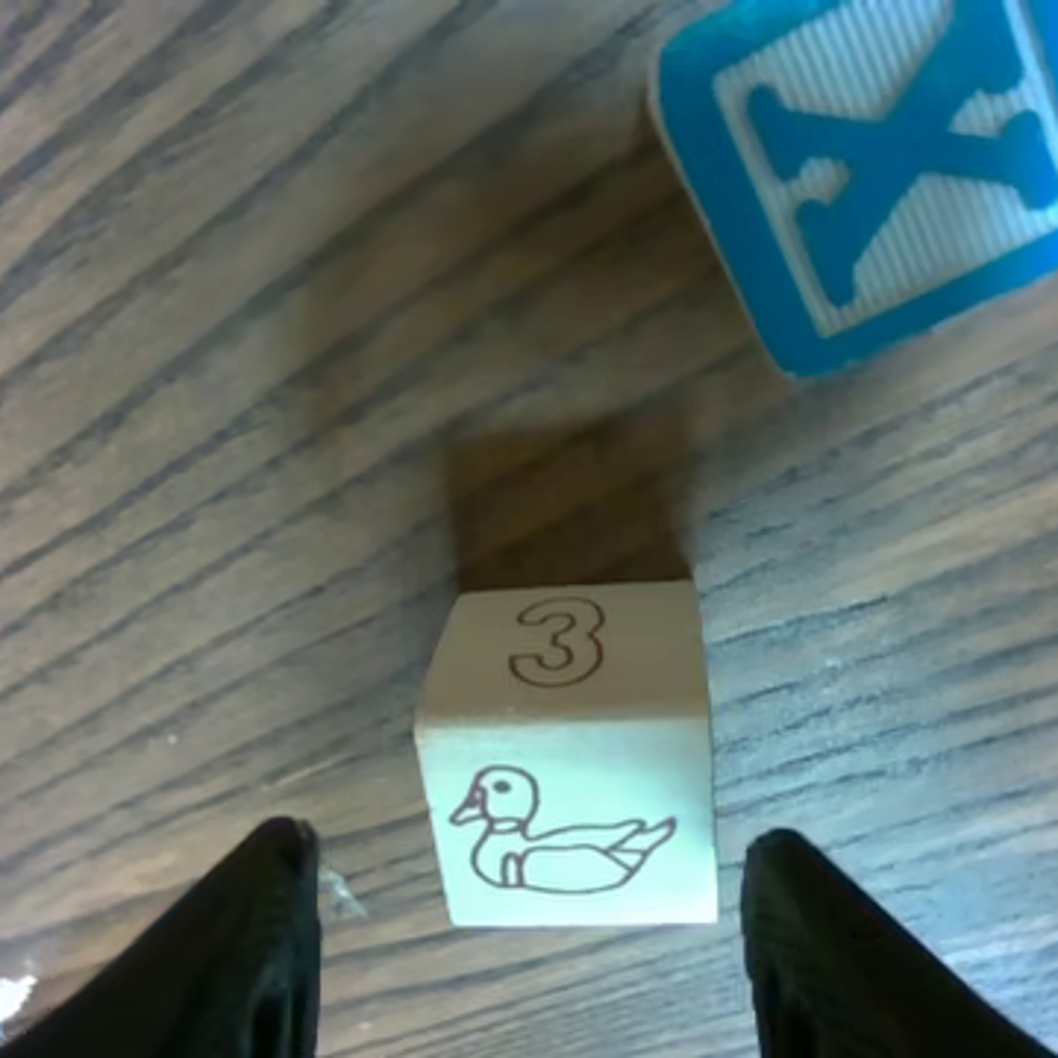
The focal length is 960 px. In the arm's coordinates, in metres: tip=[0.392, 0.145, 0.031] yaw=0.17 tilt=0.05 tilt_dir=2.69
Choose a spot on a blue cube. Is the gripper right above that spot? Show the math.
Blue cube: at (897, 160)
Spot straight below the gripper: (560, 831)
Offset right in the picture ≈ 0.026 m
Offset up in the picture ≈ 0.067 m
Picture right, in the arm's axes = (cos(yaw), sin(yaw)) = (cos(0.17), sin(0.17)) = (0.986, 0.169)
Picture up, in the arm's axes = (-sin(yaw), cos(yaw)) = (-0.169, 0.986)
Move = offset right × picture right + offset up × picture up = 0.026 × (0.986, 0.169) + 0.067 × (-0.169, 0.986) = (0.014, 0.070) m
Target = tip + move = (0.392, 0.145) + (0.014, 0.070) = (0.406, 0.215) m
Distance to move = √(0.014² + 0.070²) = 0.071 m
Lined up (within 0.02 m)? 0.071 ≥ 0.02, so no
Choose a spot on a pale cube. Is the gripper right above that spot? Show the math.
Pale cube: at (562, 747)
Spot straight below the gripper: (560, 831)
Offset right in the picture ≈ 0.000 m
Offset up in the picture ≈ 0.010 m
Picture right, in the arm's axes = (cos(yaw), sin(yaw)) = (cos(0.17), sin(0.17)) = (0.986, 0.169)
Picture up, in the arm's axes = (-sin(yaw), cos(yaw)) = (-0.169, 0.986)
Move = offset right × picture right + offset up × picture up = 0.000 × (0.986, 0.169) + 0.010 × (-0.169, 0.986) = (-0.002, 0.010) m
Target = tip + move = (0.392, 0.145) + (-0.002, 0.010) = (0.390, 0.155) m
Distance to move = √((-0.002)² + 0.010²) = 0.010 m
Lined up (within 0.02 m)? 0.010 < 0.02, so yes
